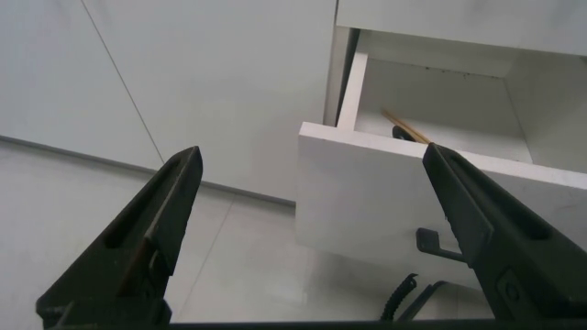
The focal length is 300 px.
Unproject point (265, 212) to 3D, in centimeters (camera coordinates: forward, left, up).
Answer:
(79.9, 7.6, -12.1)

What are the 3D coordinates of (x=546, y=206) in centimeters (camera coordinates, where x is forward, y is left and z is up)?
(23.2, -19.9, -3.2)

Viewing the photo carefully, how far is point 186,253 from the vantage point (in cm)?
73.8

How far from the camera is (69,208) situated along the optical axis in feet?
2.647

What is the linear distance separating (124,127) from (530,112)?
786mm

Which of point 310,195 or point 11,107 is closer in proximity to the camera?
point 310,195

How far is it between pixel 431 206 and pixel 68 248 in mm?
857

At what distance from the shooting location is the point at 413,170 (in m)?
0.233

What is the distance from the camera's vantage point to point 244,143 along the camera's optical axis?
0.599 meters

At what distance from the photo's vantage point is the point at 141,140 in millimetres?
678

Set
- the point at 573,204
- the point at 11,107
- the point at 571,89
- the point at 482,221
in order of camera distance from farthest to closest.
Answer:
the point at 11,107
the point at 571,89
the point at 573,204
the point at 482,221

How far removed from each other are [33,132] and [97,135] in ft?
0.757

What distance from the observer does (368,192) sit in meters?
0.271

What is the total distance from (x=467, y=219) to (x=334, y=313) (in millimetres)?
633

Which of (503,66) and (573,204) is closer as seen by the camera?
(573,204)

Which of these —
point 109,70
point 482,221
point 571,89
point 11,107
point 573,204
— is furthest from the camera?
point 11,107

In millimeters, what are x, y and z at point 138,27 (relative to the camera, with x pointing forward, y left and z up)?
(458, 242, 216)

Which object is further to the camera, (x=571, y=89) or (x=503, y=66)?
(x=503, y=66)

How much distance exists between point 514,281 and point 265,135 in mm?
510

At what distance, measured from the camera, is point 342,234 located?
349 mm

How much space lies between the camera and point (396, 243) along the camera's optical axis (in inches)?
13.31

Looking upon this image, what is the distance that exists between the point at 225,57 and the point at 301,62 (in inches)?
4.74

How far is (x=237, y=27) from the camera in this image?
1.375 ft
